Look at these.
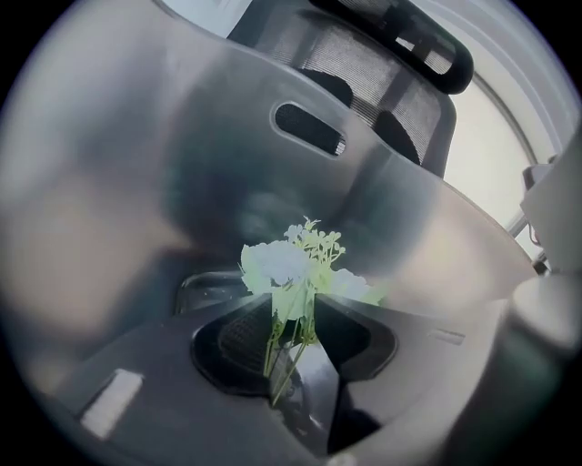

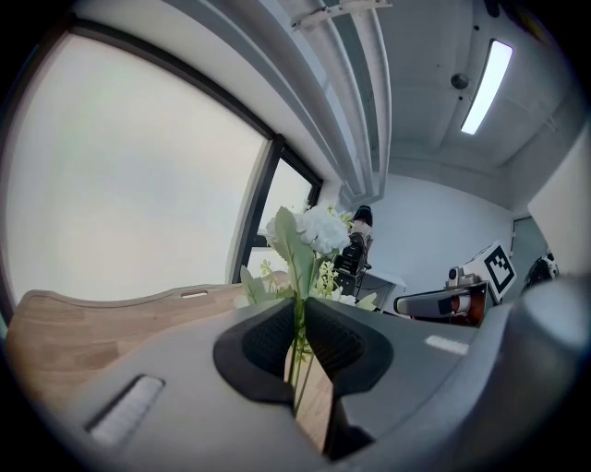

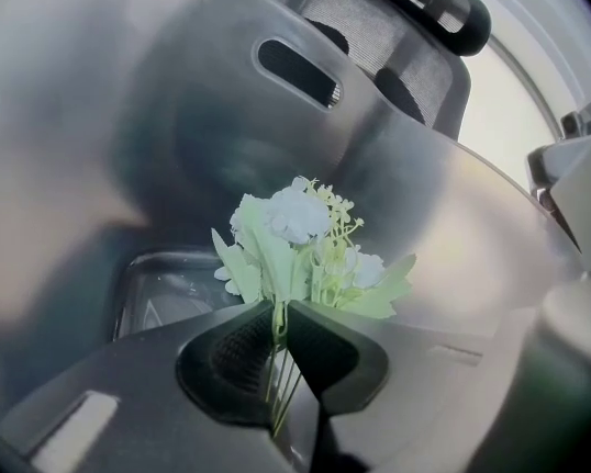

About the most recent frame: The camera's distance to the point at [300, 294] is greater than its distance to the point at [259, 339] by 0.024 meters.
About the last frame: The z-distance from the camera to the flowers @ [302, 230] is 0.105 meters.
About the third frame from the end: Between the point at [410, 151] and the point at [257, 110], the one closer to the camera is the point at [257, 110].
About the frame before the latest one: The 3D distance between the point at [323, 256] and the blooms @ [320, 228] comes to 0.022 meters.
